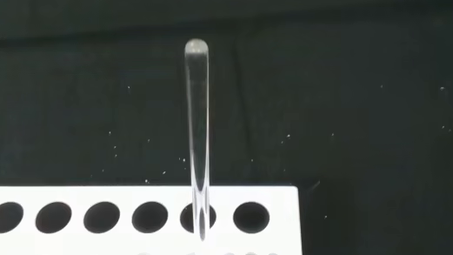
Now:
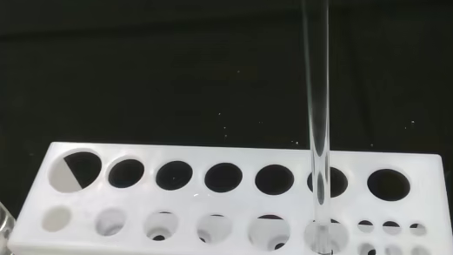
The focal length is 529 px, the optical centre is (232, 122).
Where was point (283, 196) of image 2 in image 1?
[157, 233]
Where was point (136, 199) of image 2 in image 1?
[17, 243]
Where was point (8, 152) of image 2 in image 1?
out of view
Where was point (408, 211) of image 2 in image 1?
[266, 242]
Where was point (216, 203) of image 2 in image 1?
[95, 243]
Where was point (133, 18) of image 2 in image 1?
[20, 30]
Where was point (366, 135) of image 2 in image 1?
[247, 151]
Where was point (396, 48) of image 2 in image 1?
[276, 63]
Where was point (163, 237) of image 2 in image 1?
out of view
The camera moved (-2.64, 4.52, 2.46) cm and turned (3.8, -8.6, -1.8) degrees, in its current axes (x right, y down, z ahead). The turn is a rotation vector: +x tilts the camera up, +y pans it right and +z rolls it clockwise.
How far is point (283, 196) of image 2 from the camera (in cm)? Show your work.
Same point in image 1: (157, 233)
Lens distortion: small
With the camera's turn undone = (157, 233) rotated by (-3.8, 8.6, 1.8) degrees = (232, 268)
Parallax in y = 268 - 196 = 72 px
Pixels from centre = 268 - 122 = 146 px
Depth = (focal length × move down - pixels from centre × move ahead) / parallax = (529 × 4.52 - 146 × 2.46) / 72 = (2391.08 - 359.16) / 72 = 2031.92 / 72 = 28.2 cm
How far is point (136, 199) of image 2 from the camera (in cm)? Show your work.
Same point in image 1: (17, 243)
Lens distortion: small
With the camera's turn undone = (17, 243) rotated by (-3.8, 8.6, 1.8) degrees = (98, 268)
Parallax in y = 268 - 199 = 69 px
Pixels from centre = 268 - 122 = 146 px
Depth = (focal length × move down - pixels from centre × move ahead) / parallax = (529 × 4.52 - 146 × 2.46) / 69 = (2391.08 - 359.16) / 69 = 2031.92 / 69 = 29.4 cm
